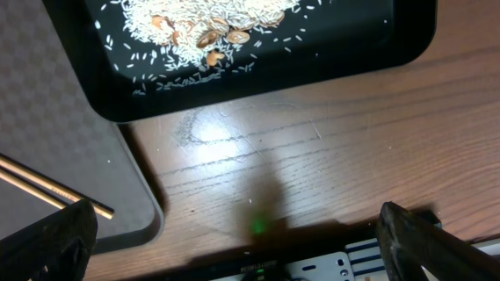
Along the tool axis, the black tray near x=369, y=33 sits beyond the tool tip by 17.9 cm.
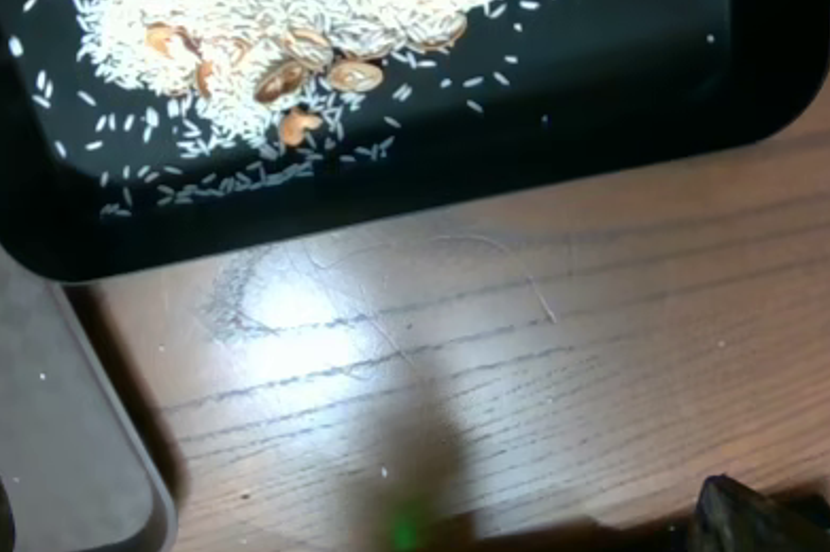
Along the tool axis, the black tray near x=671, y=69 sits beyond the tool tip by 17.9 cm.
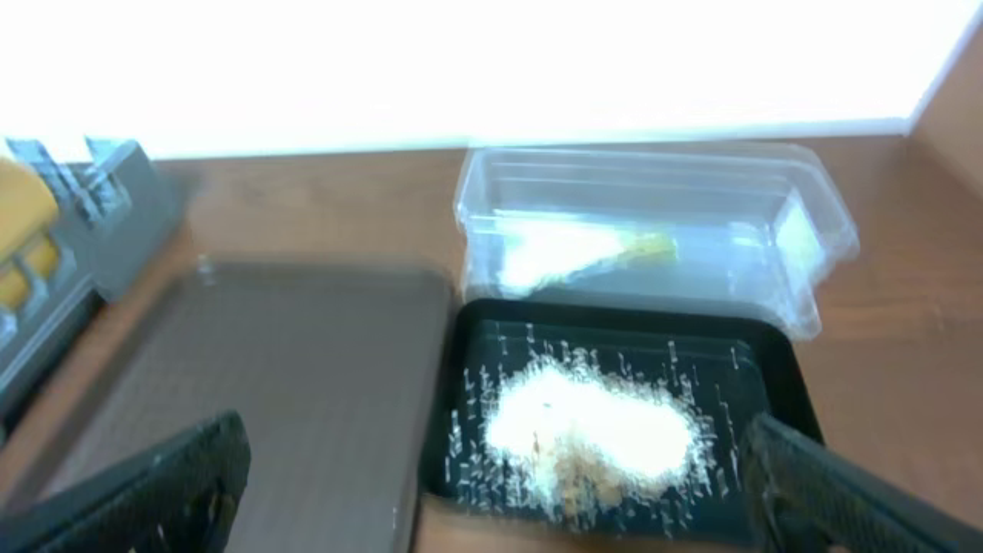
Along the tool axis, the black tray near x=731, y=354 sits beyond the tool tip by 28.5 cm.
